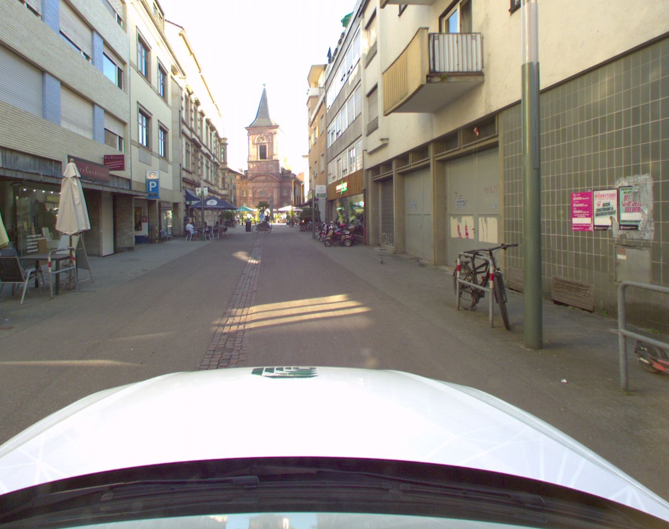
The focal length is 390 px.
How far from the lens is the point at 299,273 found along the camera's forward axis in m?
11.0

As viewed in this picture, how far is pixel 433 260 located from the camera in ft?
40.8

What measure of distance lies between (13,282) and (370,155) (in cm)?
1491

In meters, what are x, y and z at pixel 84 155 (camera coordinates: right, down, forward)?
(-8.77, -3.72, 12.39)

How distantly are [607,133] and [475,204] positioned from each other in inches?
178

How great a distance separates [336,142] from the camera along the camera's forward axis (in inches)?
1029

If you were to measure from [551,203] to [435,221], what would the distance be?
497 centimetres

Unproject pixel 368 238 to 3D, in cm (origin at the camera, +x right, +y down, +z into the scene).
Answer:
(156, -133, 1971)

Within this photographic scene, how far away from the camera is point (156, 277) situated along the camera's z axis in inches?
387

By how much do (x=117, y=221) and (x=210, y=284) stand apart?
36.4 feet

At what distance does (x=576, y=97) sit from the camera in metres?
6.58

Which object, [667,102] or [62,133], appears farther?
[62,133]

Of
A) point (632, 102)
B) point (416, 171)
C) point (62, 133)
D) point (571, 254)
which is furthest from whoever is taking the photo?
point (416, 171)

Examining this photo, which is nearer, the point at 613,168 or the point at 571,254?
the point at 613,168

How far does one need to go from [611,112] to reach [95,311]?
27.6 feet

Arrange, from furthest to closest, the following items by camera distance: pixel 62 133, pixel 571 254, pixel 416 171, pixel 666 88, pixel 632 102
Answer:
pixel 416 171, pixel 62 133, pixel 571 254, pixel 632 102, pixel 666 88

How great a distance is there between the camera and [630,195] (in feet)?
19.2

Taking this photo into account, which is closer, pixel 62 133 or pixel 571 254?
pixel 571 254

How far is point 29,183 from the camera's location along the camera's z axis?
9.54 meters

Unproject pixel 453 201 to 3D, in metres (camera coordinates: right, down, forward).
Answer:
(3.34, -1.84, 11.82)

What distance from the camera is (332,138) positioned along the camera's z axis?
93.5 feet

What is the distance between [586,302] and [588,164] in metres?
2.08

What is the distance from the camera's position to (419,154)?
44.9 ft
